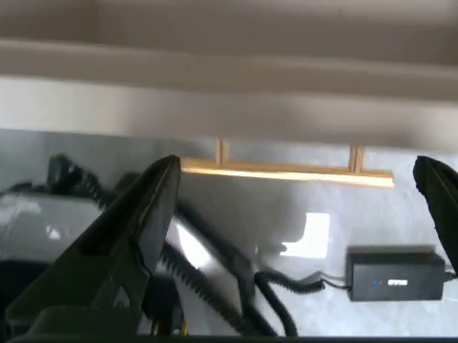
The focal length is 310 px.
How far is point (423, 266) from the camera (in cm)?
70.3
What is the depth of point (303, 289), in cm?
73.6
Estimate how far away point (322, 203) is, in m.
0.702
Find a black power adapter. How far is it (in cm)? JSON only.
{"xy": [397, 272], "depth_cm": 70.5}
